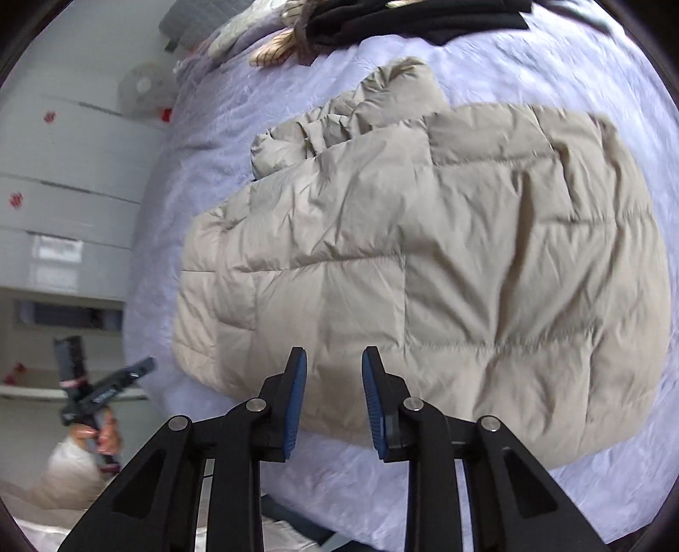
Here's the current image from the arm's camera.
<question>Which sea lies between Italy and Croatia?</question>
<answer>The Adriatic Sea</answer>
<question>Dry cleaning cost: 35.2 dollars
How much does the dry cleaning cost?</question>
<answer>The dry cleaning costs 35.2 dollars.</answer>
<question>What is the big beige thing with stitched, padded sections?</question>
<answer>It is a puffy quilted jacket.</answer>
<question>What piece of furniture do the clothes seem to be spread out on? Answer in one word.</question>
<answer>Bed</answer>
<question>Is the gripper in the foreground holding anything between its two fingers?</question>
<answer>No, nothing</answer>
<question>Distance from the spot seen at 446,271 to point 455,217 (mm)?</question>
<answer>36</answer>
